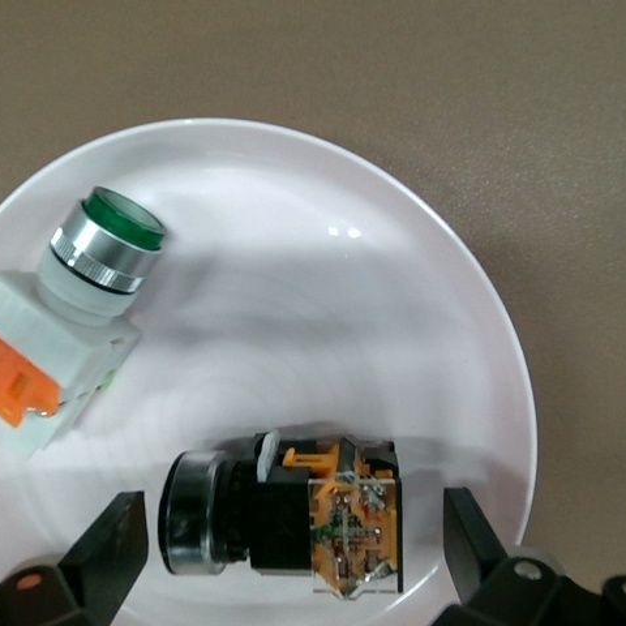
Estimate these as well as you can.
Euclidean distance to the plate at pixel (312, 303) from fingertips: 0.064 m
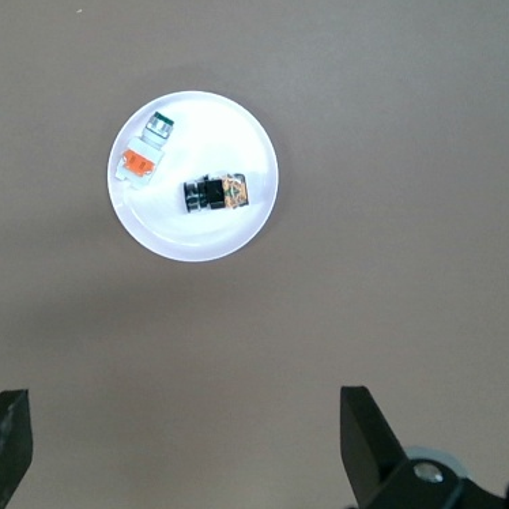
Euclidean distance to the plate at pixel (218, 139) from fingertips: 0.435 m
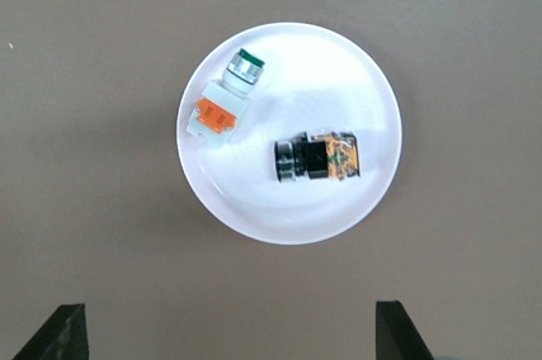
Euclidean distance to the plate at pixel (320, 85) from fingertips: 0.270 m
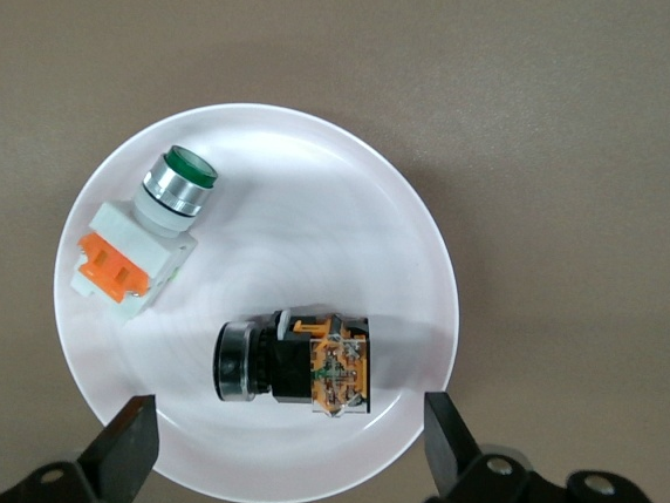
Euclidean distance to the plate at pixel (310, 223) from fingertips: 0.079 m
